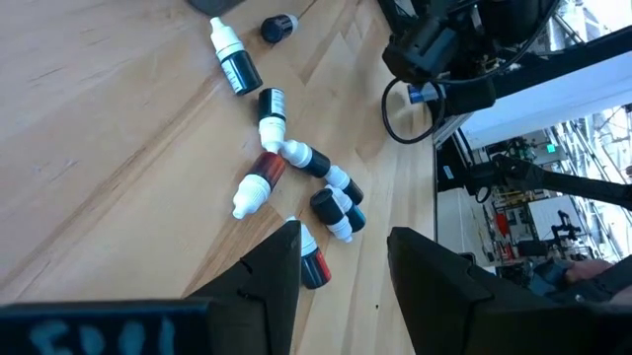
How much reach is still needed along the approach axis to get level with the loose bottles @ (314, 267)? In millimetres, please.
74 mm forward.
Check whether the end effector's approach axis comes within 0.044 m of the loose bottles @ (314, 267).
No
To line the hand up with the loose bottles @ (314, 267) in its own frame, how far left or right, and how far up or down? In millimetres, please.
13 mm left, then 65 mm down.
